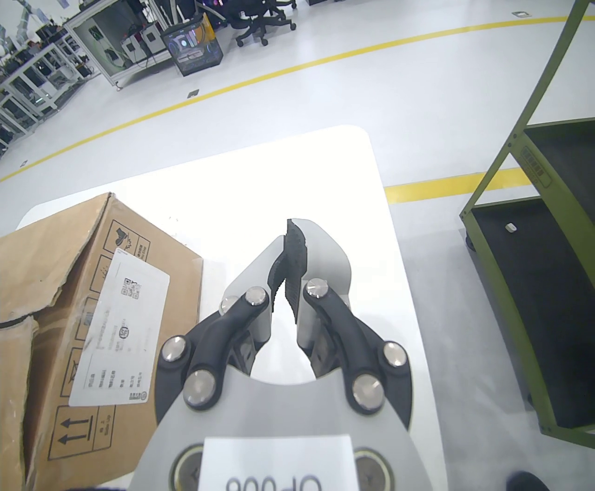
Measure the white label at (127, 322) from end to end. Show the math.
True span ~ 12.9 cm
Edges: (107, 404), (143, 261)
Apparent span = sqrt((143 - 107)**2 + (404 - 261)**2) = 147 px
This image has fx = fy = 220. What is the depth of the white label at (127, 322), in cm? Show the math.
Depth = focal length * true span / apparent span = 220 * 12.9 / 147 = 19.3 cm
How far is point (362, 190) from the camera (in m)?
0.328
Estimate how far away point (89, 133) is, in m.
2.415
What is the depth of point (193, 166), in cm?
47.9
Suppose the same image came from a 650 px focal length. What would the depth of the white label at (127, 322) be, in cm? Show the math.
Depth = focal length * true span / apparent span = 650 * 12.9 / 147 = 57.0 cm
